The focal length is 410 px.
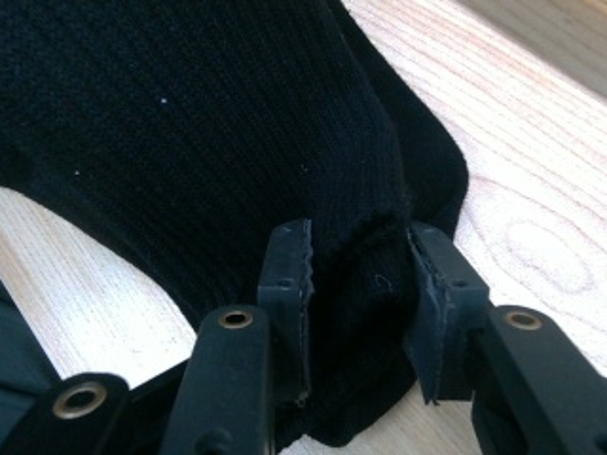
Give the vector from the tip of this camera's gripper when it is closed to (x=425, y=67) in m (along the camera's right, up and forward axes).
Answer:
(0.026, 0.057, 0.016)

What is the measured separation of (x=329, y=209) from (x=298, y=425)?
4.7 centimetres

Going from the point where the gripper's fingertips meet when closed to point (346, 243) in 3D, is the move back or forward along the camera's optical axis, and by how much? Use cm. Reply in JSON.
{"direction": "back", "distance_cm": 2.9}

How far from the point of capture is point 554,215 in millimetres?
109

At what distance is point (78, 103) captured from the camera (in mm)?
73

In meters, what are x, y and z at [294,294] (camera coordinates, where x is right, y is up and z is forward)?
(-0.001, -0.011, 0.069)

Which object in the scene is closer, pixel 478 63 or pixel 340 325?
pixel 340 325

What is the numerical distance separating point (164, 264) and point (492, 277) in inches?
3.31

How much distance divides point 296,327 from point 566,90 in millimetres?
106

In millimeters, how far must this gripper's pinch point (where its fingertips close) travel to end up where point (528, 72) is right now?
76

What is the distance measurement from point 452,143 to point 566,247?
4.2 centimetres

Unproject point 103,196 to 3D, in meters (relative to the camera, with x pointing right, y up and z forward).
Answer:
(-0.040, 0.006, 0.083)

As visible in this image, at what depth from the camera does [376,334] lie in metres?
0.085

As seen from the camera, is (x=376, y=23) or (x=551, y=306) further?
(x=376, y=23)

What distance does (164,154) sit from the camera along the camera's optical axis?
0.274 feet

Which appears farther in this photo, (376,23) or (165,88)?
(376,23)

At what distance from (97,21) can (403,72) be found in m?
0.090

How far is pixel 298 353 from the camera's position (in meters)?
0.071

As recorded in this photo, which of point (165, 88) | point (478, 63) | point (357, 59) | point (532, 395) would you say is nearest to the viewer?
point (532, 395)

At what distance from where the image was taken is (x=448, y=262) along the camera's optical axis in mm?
74

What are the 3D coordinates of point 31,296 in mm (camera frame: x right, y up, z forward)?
(-93, -24, 144)

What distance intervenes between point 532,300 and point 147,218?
3.83 inches

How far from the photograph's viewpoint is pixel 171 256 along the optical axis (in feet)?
0.305

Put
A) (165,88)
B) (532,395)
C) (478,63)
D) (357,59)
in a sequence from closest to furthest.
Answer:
(532,395) → (165,88) → (357,59) → (478,63)

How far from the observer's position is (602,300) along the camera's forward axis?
102 mm

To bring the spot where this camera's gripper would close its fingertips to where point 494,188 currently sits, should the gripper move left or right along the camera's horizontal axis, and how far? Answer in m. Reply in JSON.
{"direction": "right", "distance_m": 0.041}

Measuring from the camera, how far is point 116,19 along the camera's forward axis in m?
0.072
